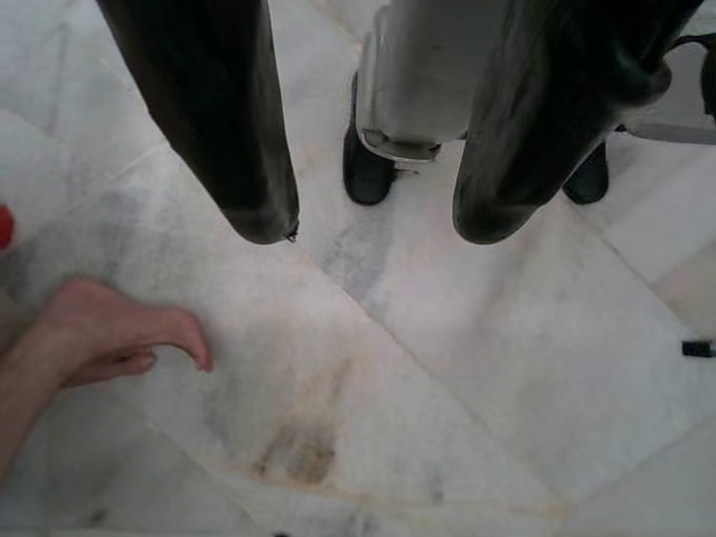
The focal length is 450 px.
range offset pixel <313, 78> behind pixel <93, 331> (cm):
9.8
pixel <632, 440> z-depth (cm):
65.3
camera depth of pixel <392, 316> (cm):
62.7
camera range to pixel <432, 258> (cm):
63.0
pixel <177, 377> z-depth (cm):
60.6
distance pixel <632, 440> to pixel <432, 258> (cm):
39.5
